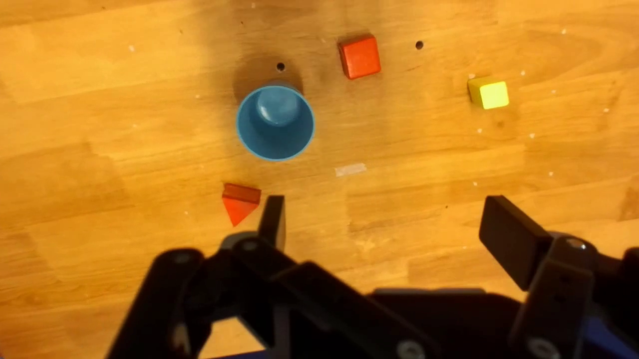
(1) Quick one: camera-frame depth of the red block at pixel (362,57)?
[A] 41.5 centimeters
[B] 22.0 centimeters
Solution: [A]
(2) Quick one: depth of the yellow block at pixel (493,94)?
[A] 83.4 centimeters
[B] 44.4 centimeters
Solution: [B]
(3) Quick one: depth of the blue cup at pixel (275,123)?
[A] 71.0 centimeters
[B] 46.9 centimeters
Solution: [B]
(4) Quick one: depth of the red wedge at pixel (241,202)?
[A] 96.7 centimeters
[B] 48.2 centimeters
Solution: [B]
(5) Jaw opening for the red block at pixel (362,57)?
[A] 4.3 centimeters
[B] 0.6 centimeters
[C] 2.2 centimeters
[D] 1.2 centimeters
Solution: [A]
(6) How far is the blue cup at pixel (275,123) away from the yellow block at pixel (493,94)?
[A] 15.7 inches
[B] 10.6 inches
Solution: [B]
